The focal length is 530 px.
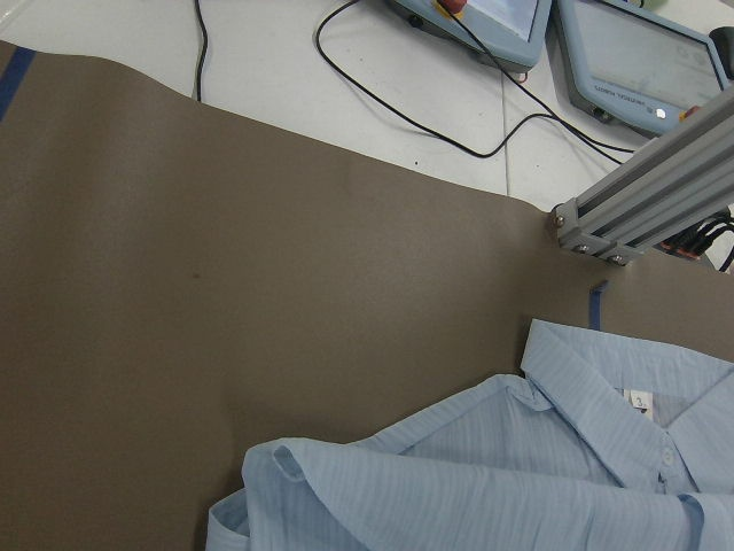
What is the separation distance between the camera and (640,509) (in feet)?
1.083

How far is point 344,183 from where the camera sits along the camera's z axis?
0.354 m

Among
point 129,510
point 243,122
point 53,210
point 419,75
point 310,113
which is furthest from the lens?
point 419,75

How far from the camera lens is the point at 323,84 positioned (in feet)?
1.726

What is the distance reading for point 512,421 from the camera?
0.328 m

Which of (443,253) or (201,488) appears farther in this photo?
(443,253)

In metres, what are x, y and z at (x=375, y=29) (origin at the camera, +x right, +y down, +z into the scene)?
(0.009, -0.274, 0.586)

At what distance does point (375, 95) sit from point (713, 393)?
0.400 metres

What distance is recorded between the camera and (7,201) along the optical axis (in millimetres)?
269

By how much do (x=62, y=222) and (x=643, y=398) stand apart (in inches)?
15.14

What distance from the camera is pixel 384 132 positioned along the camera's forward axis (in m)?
0.532

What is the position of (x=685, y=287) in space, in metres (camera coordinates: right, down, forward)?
(0.265, 0.007, 0.444)

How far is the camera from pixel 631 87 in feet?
2.229

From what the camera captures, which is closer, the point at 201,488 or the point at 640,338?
the point at 201,488

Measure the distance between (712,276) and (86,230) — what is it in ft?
1.599

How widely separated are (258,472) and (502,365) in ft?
0.552

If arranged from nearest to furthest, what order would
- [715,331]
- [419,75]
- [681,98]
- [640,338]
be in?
1. [640,338]
2. [715,331]
3. [419,75]
4. [681,98]

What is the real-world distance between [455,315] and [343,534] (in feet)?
0.486

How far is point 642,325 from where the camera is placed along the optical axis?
407 mm

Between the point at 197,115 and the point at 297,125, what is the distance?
0.566ft

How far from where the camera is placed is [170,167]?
31.1cm

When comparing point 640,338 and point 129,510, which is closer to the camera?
point 129,510

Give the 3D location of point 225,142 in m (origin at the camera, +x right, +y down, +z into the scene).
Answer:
(-0.088, -0.084, 0.331)
